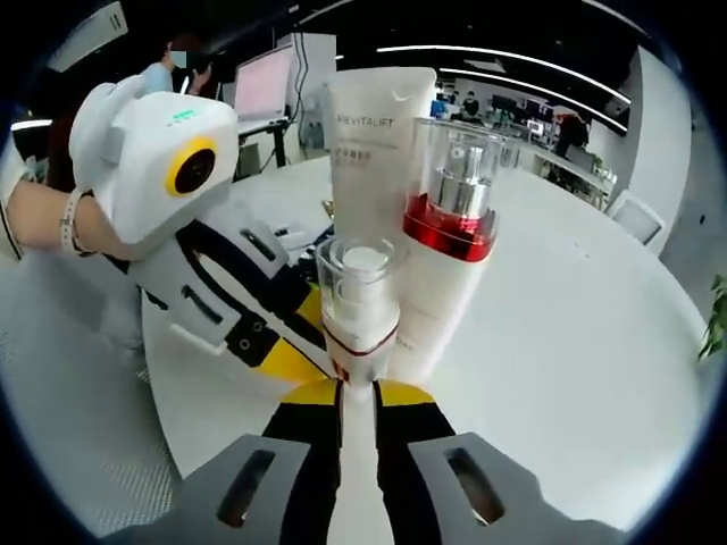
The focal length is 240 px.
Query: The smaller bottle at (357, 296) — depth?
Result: 8.4 cm
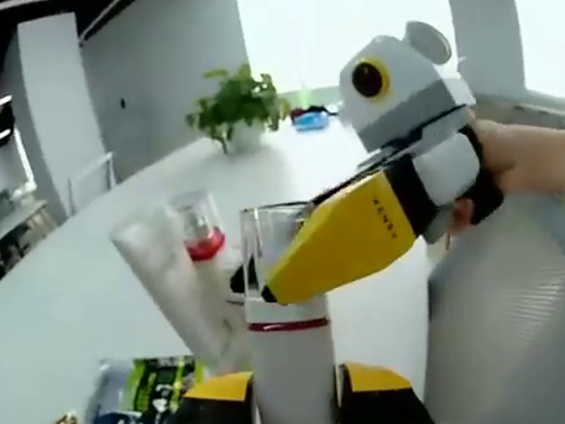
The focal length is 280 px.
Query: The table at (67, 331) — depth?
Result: 32.9 cm
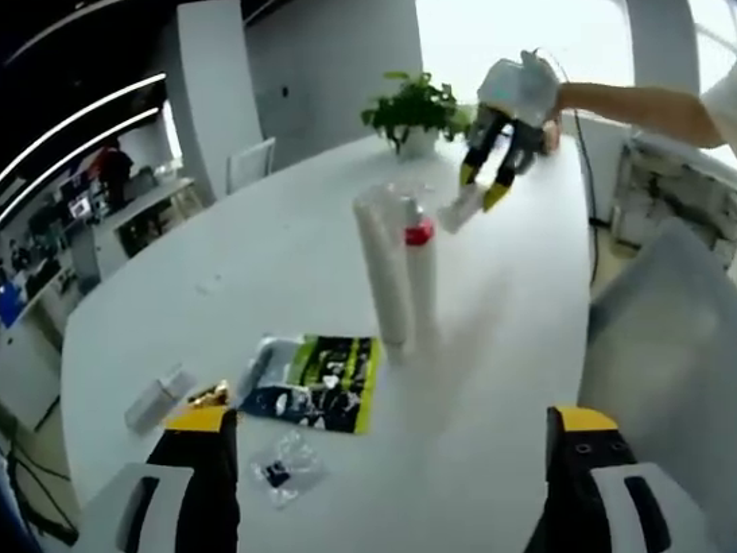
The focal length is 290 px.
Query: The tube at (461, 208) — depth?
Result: 29.3 cm
